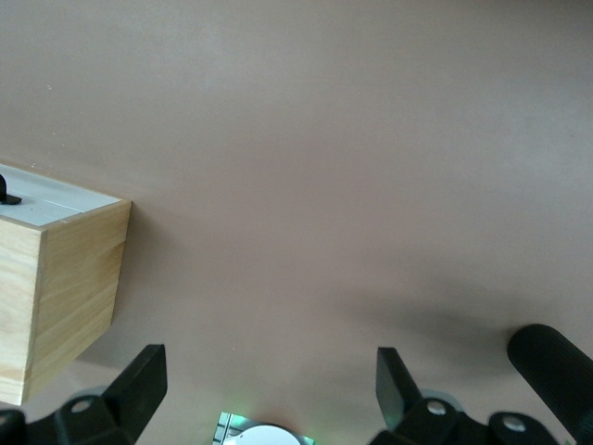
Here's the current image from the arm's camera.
The scene depth at the box located at column 65, row 288 is 49 cm.
The scene depth at the spot at column 463, row 137 is 54 cm.
The scene depth at the spot at column 169, row 323 is 66 cm.
The scene depth at the spot at column 499, row 129 is 54 cm.
The scene depth at the spot at column 56, row 288 is 48 cm.
The scene depth at the spot at column 359, row 91 is 54 cm.
Between the spot at column 471, row 149 and the spot at column 90, row 372, the more distant from the lens is the spot at column 90, row 372.
The direct distance between the spot at column 463, row 137 and the box located at column 65, row 288 works out to 62 cm.
